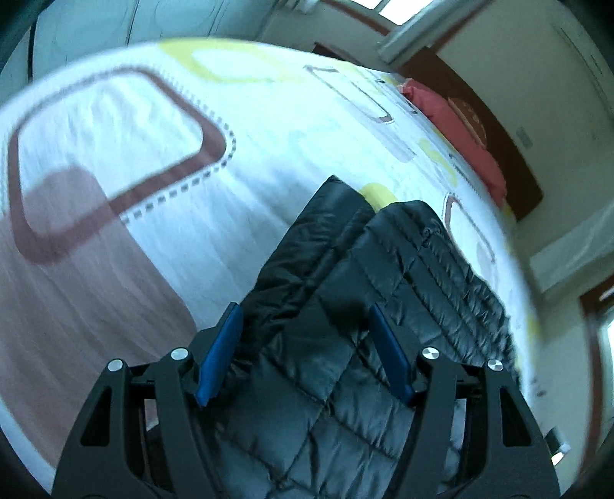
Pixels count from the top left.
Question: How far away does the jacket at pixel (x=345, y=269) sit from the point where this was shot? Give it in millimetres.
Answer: About 137 mm

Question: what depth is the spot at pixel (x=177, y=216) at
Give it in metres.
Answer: About 0.143 m

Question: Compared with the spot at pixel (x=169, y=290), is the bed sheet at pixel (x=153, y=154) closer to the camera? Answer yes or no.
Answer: No

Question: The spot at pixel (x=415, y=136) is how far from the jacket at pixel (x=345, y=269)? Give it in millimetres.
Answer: About 635 mm

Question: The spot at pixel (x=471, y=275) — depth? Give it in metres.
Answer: About 0.219 m

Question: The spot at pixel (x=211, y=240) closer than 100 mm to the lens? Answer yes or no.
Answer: No

